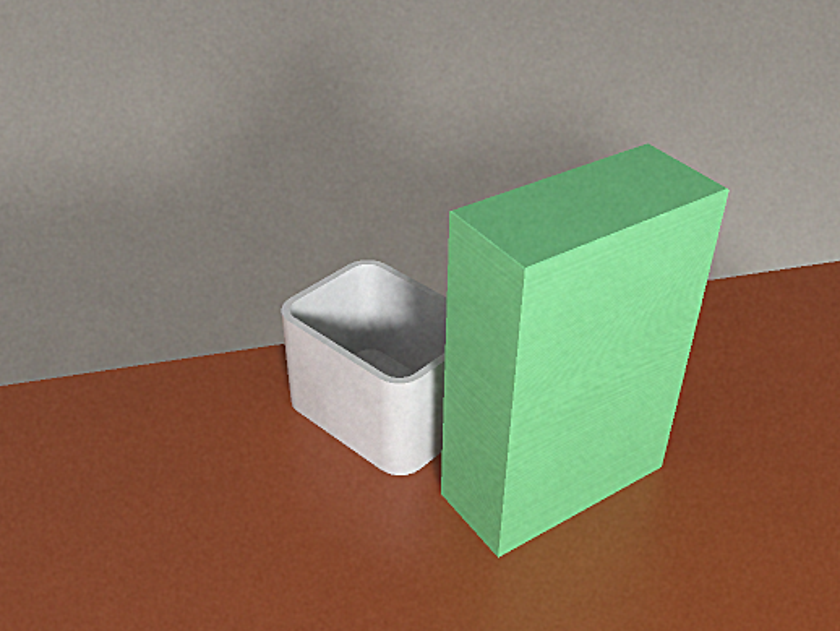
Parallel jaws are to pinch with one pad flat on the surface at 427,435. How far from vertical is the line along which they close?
90°
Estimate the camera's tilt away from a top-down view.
53°
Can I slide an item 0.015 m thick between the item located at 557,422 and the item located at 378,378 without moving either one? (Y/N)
Y
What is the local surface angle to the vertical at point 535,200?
90°
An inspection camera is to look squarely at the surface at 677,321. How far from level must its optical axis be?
0°
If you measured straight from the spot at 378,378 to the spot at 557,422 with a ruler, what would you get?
0.125 m
